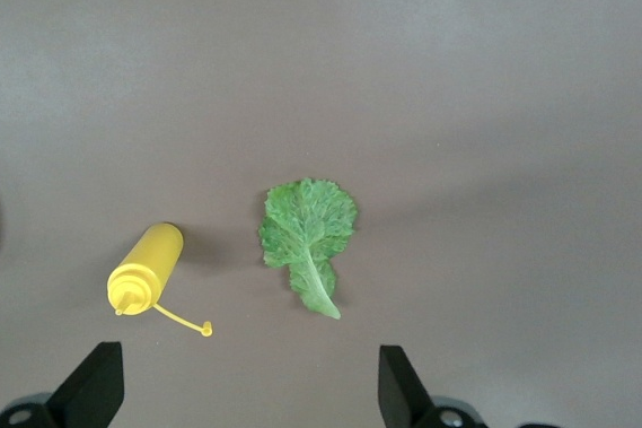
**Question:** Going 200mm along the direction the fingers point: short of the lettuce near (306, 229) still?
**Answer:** yes

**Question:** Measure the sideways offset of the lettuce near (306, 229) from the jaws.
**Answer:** right by 41mm

